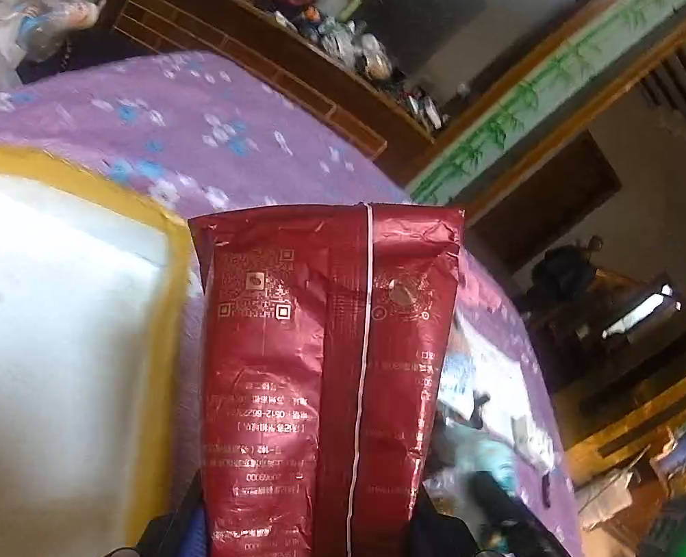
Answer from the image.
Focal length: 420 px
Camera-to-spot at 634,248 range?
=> 3.94 m
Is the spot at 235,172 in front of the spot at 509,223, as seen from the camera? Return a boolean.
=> True
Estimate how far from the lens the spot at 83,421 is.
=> 0.16 m
